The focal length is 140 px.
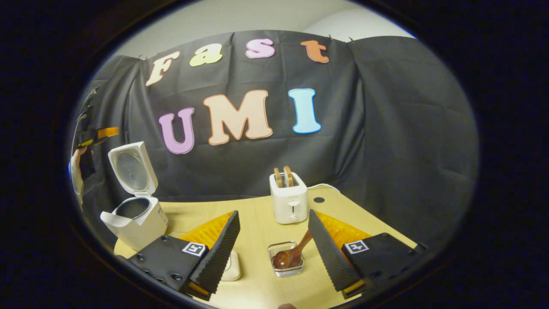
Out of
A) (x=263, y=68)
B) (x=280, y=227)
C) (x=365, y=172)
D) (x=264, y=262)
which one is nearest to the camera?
(x=264, y=262)

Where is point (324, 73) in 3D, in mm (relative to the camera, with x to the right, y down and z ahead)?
(337, -643, 715)

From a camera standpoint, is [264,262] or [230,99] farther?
[230,99]

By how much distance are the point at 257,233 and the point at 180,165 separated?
0.641 m

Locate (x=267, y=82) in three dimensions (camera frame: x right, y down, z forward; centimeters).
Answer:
(-3.6, -49.8, 69.6)

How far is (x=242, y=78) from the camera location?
65.9 centimetres

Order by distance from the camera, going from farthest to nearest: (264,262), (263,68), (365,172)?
(365,172)
(263,68)
(264,262)

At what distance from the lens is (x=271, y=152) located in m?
0.793

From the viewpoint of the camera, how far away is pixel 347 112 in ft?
2.450

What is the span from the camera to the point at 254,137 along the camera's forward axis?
0.755m

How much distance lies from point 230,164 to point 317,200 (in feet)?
1.708

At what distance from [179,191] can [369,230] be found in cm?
105.5

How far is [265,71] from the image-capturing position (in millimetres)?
677

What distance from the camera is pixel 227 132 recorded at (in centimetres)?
71.2

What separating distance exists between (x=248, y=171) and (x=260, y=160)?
108mm

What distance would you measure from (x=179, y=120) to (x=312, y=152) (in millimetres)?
827

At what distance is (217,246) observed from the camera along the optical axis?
7.4 centimetres

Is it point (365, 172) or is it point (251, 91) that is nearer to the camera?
point (251, 91)

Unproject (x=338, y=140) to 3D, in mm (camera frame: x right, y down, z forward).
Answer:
(404, -120, 790)

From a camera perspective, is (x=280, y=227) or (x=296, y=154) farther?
(x=296, y=154)

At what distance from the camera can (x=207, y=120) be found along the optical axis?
67.2 centimetres

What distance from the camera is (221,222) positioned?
0.113m

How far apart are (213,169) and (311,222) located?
74.0 centimetres
